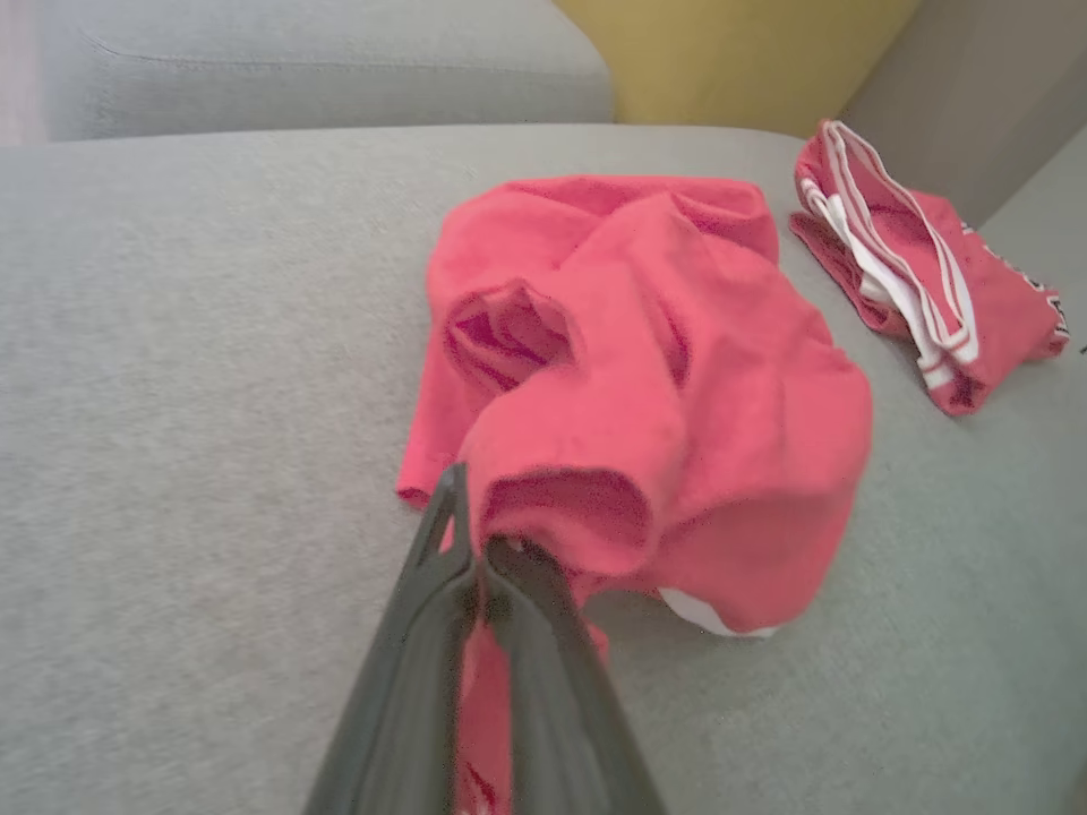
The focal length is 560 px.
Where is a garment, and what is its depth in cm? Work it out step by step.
Pixel: (939, 292)
Opposite edges: (796, 182), (1016, 365)
Size in pixels = √((1016 − 796)² + (365 − 182)²) = 286 px
Actual size ≈ 17.5 cm
Depth = focal length × actual size ÷ size in pixels = 560 × 17.5 ÷ 286 = 34.3 cm
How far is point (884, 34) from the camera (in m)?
0.622
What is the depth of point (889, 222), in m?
0.365
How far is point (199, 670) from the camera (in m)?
0.146
